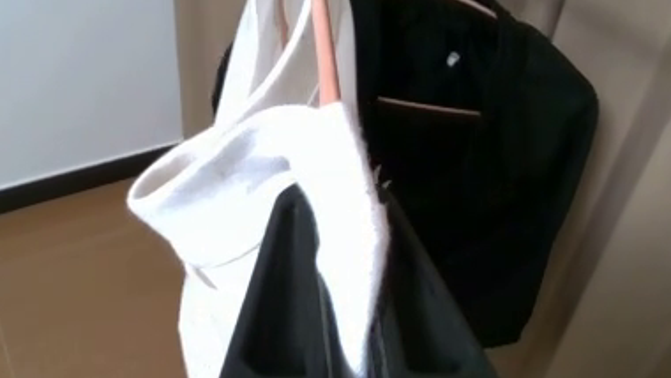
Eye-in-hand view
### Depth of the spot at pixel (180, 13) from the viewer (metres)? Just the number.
1.65

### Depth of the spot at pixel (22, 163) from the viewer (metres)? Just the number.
1.74

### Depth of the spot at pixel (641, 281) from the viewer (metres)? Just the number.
0.76

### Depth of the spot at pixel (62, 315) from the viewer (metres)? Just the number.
1.48

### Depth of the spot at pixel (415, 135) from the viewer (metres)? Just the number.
0.69

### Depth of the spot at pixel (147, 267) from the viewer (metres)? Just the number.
1.66

